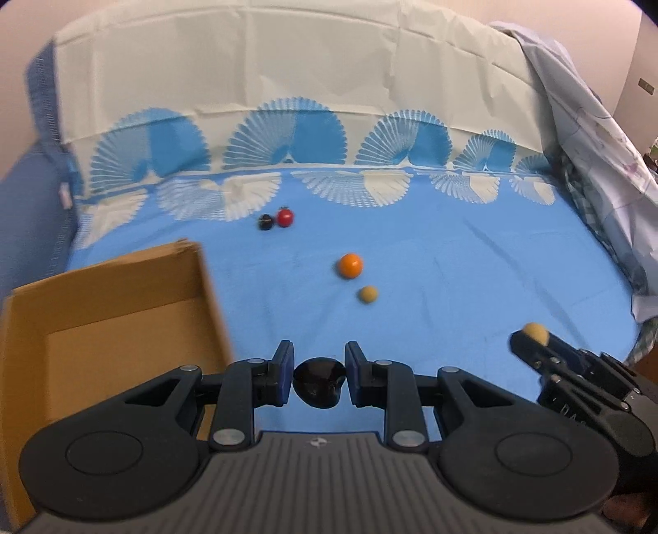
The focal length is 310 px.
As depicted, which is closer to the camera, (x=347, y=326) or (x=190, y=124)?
(x=347, y=326)

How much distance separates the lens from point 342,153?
657 millimetres

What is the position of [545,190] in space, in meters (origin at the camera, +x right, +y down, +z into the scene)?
(0.744, -0.277, 0.784)

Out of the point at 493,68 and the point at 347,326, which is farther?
the point at 493,68

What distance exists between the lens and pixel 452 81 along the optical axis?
0.596 metres

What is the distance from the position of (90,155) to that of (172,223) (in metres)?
0.249

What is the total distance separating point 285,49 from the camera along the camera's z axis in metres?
0.474

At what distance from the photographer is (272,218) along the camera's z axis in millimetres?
526

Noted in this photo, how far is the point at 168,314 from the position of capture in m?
0.371

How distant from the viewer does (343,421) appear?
34.2 cm

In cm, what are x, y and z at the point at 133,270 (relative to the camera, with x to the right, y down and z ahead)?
(-22.1, -0.5, 31.2)

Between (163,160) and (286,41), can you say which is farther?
(163,160)

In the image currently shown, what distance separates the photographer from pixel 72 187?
469mm

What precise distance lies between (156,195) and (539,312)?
805 mm

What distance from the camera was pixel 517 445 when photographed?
0.161 ft

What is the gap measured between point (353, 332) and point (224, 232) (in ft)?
0.924

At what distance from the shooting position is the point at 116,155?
18.99 inches

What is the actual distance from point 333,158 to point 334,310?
382 millimetres

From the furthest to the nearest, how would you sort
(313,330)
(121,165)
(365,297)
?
(121,165) > (365,297) > (313,330)

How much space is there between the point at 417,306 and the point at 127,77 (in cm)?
67.3

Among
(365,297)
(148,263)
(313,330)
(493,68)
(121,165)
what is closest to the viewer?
(148,263)

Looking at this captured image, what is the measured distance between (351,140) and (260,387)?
64.8 centimetres

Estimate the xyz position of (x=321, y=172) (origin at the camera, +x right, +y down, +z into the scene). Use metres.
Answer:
(0.000, -0.225, 0.649)
